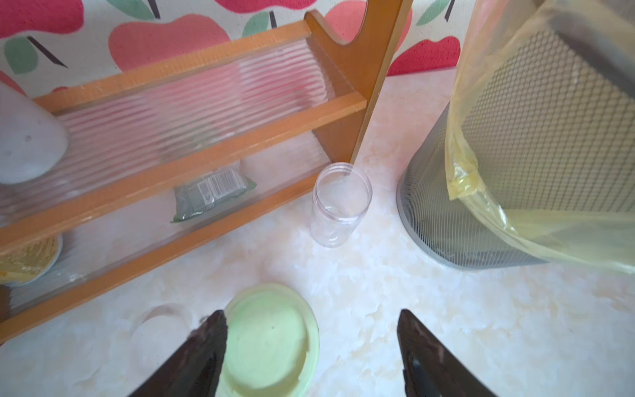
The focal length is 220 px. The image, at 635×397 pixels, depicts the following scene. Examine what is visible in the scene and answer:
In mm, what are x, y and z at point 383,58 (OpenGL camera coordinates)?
(60, 109, -189)

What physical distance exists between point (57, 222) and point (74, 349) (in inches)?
8.11

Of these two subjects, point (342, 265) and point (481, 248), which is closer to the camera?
point (481, 248)

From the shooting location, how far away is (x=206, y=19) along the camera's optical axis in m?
0.338

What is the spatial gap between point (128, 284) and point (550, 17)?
0.454 metres

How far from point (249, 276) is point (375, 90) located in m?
0.266

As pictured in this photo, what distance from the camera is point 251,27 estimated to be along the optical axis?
0.362 m

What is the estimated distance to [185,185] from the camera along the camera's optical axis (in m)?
0.314

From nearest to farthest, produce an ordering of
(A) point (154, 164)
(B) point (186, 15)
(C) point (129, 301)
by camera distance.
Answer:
(A) point (154, 164)
(C) point (129, 301)
(B) point (186, 15)

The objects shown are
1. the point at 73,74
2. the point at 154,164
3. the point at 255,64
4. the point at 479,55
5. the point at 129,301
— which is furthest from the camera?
the point at 73,74

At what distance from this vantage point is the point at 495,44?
0.139 m

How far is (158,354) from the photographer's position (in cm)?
26.3

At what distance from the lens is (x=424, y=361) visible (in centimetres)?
7.5

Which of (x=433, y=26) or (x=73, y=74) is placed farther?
(x=433, y=26)

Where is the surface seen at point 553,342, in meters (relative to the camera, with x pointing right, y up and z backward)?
(0.313, -0.180, -0.289)

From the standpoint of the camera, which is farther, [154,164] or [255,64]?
[255,64]

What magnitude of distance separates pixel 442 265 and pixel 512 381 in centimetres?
13.9

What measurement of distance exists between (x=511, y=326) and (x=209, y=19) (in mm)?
593

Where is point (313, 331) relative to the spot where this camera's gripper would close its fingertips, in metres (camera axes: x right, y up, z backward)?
(0.000, -0.043, -0.065)

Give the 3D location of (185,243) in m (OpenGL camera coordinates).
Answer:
(-0.172, -0.061, -0.299)

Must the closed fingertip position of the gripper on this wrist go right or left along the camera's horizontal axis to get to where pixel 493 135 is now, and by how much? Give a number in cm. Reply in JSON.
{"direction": "right", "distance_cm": 12.6}

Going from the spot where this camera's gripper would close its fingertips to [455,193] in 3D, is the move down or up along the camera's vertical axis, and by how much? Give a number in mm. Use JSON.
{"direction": "up", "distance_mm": 51}

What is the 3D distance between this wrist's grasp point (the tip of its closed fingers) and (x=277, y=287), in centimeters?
8.2

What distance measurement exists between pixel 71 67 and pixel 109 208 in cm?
33.3

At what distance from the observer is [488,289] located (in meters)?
0.313

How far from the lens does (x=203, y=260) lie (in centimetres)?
31.2

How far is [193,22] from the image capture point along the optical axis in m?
0.337
